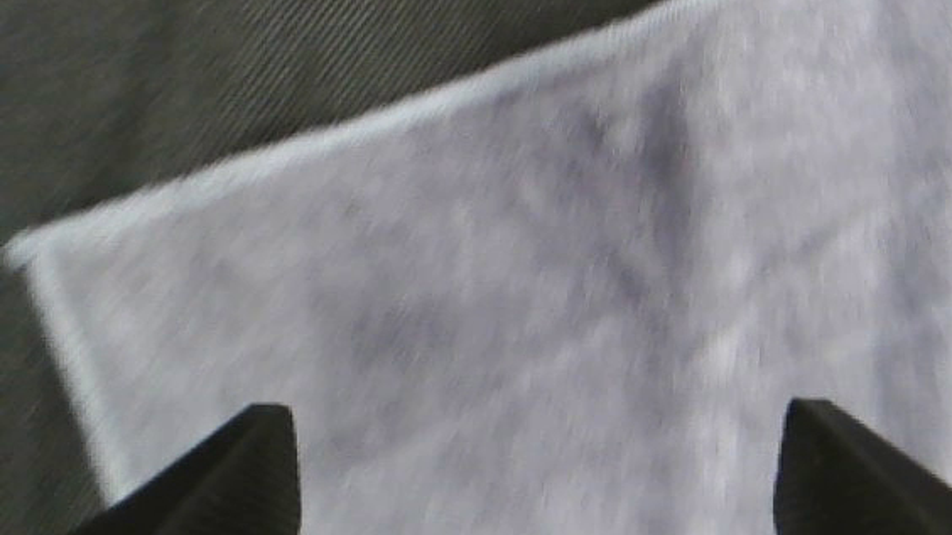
> What direction, left or right, puts the gripper in line with the towel at (642,316)?
[A] right
[B] left
[A] right
> In the direction the gripper is pointing, how far off is the towel at (642,316)?
[A] 7.3 cm
[B] 3.4 cm
[C] 15.4 cm
[A] 7.3 cm
